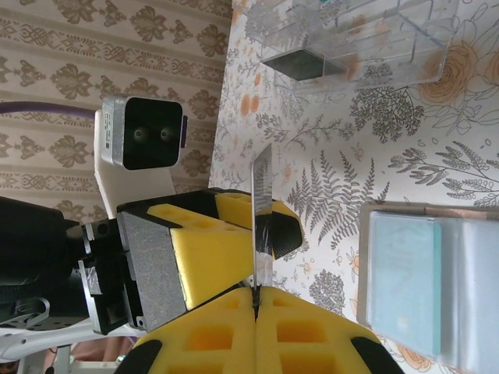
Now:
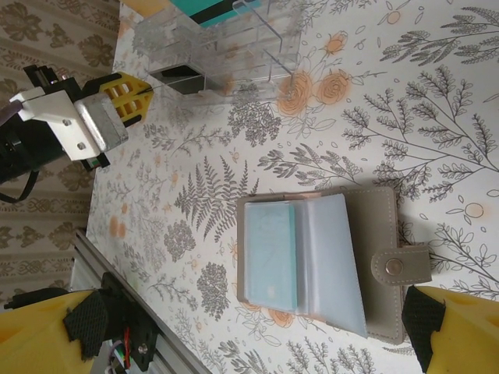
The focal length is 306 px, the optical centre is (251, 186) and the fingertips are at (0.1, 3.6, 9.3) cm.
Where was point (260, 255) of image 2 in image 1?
[390, 278]
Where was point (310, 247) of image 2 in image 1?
[465, 280]
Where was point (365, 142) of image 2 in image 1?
out of view
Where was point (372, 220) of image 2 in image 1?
out of view
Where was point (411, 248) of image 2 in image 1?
out of view
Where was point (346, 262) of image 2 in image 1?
out of view
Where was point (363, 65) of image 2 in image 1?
out of view
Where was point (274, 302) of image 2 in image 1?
[407, 339]
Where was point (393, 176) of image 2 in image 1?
out of view
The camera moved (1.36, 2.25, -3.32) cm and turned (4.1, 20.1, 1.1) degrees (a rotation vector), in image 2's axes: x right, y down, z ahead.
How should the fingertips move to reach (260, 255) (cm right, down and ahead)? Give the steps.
In image 1: (390, 278)
Lens distortion: small
Corrected for the turn = (390, 278) rotated by (-4.1, -20.1, -1.1) degrees = (278, 292)
Parallax in y = 292 − 255 = 37 px
Pixels from centre = 292 − 186 = 106 px
Depth = (focal length × move down − pixels from centre × move ahead) / parallax = (306 × 2.25 − 106 × (-3.32)) / 37 = (688.5 − (-351.92)) / 37 = 1040.42 / 37 = 28.1 cm
Right of the camera = (x − centre x) × depth / focal length = (260 − 251) × 28.1 / 306 = 0.8 cm
Down from the camera = (y − centre y) × depth / focal length = (255 − 186) × 28.1 / 306 = 6.3 cm
From the fingertips = (right, down, depth) − fingertips = (0.8, 6.3, 28.1) − (0.1, 3.6, 9.3) = (0.7, 2.7, 18.8) cm
Would closing now pinch that exact spot? no
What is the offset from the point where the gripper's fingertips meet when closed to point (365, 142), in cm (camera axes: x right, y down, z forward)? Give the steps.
In image 1: out of view, so can't triangulate
Estimated depth ≈ 23.1 cm
Right of the camera = (x − centre x) × depth / focal length = (365 − 251) × 23.1 / 306 = 8.6 cm
Down from the camera = (y − centre y) × depth / focal length = (142 − 186) × 23.1 / 306 = -3.3 cm
From the fingertips = (right, down, depth) − fingertips = (8.6, -3.3, 23.1) − (0.1, 3.6, 9.3) = (8.5, -6.9, 13.8) cm
Would closing now pinch that exact spot? no
